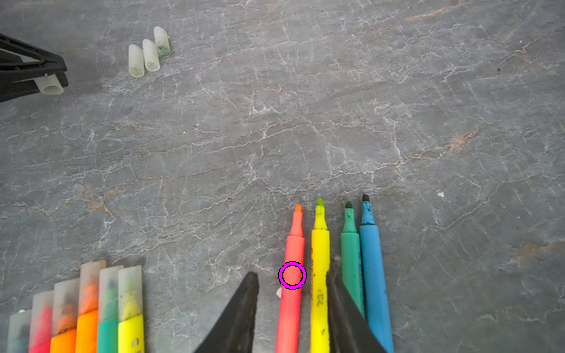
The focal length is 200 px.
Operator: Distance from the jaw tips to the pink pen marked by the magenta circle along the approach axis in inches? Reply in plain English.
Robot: Estimated 1.6 in.
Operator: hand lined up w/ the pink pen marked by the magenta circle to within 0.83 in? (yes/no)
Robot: No
